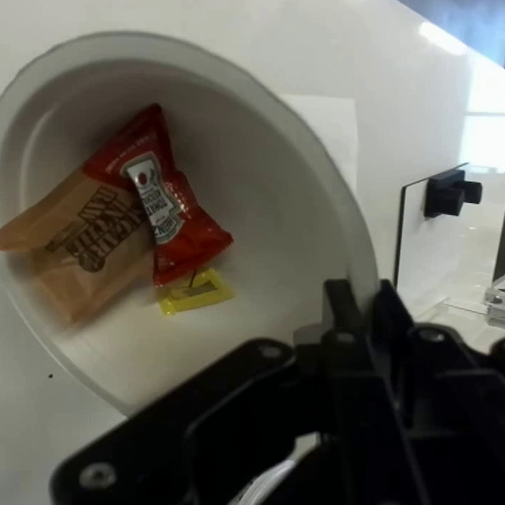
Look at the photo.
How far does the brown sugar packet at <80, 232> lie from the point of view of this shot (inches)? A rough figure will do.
9
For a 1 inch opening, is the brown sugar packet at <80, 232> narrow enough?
nope
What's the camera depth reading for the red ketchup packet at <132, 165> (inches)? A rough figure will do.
8
